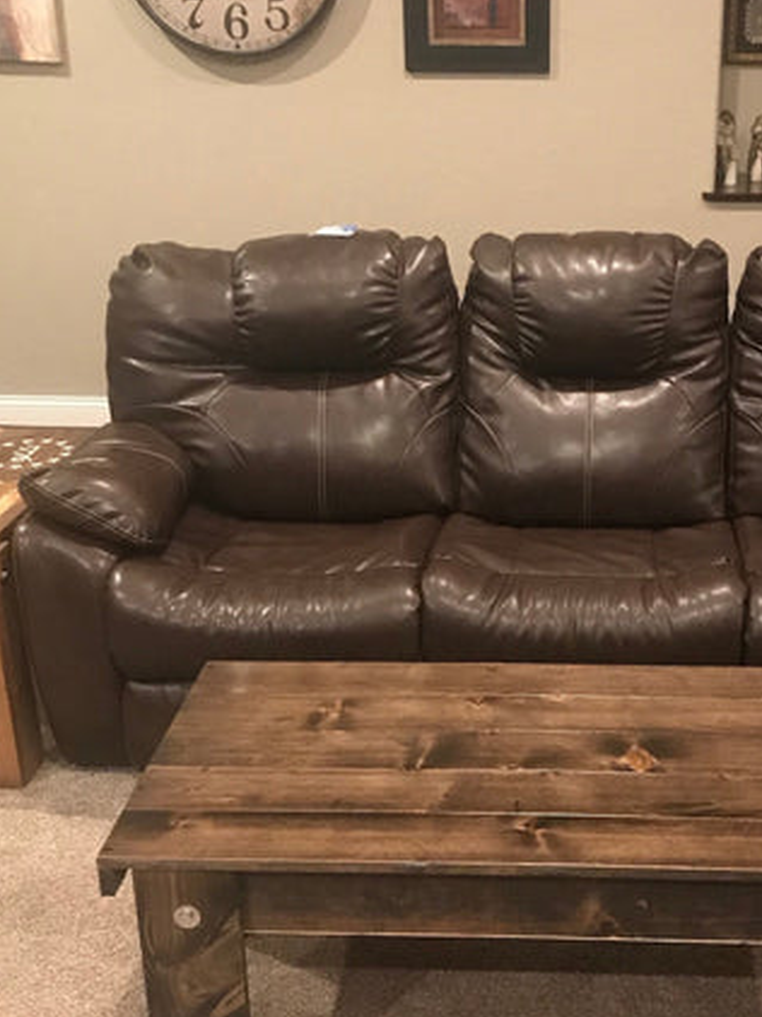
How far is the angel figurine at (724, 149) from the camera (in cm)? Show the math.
Opposite edges: (726, 109), (724, 187)
Actual span ≈ 25.4 cm
Apparent span = √((726 - 724)² + (187 - 109)²) = 78 px
Focal length ≈ 1420 px
Distance = focal length · actual span / apparent span = 1420 · 25.4 / 78 = 462.4 cm
